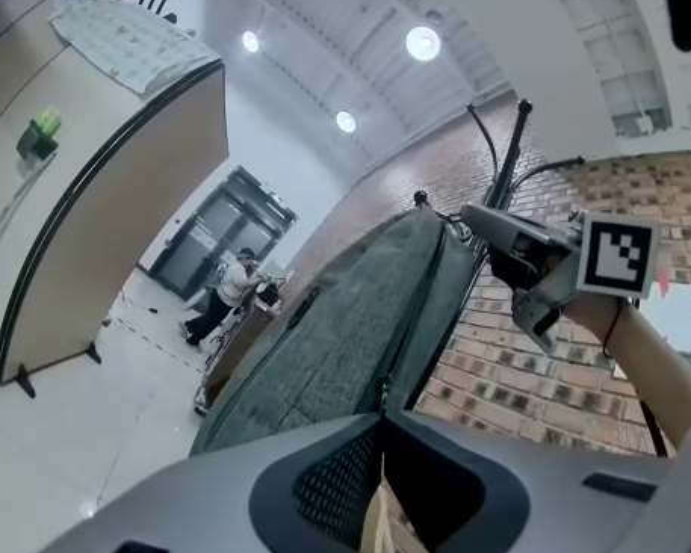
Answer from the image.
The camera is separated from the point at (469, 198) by 1.33 m.
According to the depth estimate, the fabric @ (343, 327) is 0.15 m from the camera.
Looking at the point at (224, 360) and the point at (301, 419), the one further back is the point at (224, 360).
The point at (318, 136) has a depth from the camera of 4.85 m.
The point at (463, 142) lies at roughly 2.11 m from the camera.
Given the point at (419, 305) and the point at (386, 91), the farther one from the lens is the point at (386, 91).
